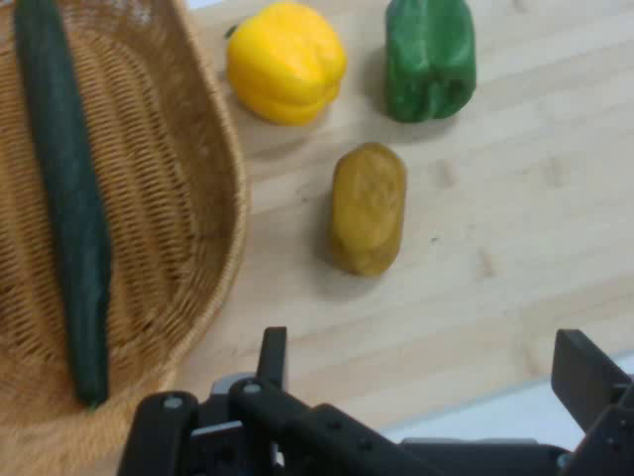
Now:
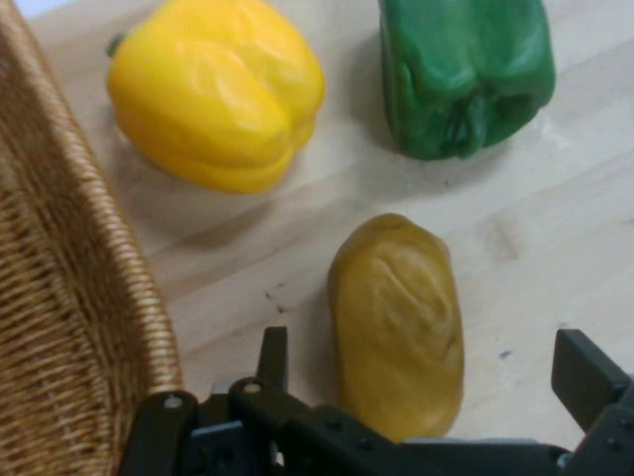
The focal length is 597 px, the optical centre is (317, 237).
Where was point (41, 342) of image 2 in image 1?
[162, 197]
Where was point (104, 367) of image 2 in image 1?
[198, 215]
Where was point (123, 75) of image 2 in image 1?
[236, 44]
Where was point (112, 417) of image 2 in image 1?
[200, 242]
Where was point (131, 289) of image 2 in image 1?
[229, 147]
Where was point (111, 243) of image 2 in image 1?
[222, 124]
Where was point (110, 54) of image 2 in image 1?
[228, 36]
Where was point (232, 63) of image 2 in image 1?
[296, 44]
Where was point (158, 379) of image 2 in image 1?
[238, 191]
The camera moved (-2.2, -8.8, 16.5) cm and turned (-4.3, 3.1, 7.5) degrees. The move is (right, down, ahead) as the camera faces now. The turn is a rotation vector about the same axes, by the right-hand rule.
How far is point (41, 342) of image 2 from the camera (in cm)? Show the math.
In image 1: (162, 197)
Lens distortion: small
Without the rotation = (162, 197) rotated by (4.3, -3.1, -7.5) degrees = (119, 174)
Parallax in y = 174 - 342 = -168 px
Pixels from centre = 174 - 237 = -63 px
Depth = (focal length * move down - pixels from centre * move ahead) / parallax = (597 * (-8.8) - (-63) * 16.5) / (-168) = (-5253.6 - (-1039.5)) / (-168) = -4214.1 / (-168) = 25.1 cm
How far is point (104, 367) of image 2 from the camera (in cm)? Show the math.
In image 1: (198, 215)
Lens distortion: small
Without the rotation = (198, 215) rotated by (4.3, -3.1, -7.5) degrees = (159, 188)
Parallax in y = 188 - 367 = -179 px
Pixels from centre = 188 - 237 = -49 px
Depth = (focal length * move down - pixels from centre * move ahead) / parallax = (597 * (-8.8) - (-49) * 16.5) / (-179) = (-5253.6 - (-808.5)) / (-179) = -4445.1 / (-179) = 24.8 cm
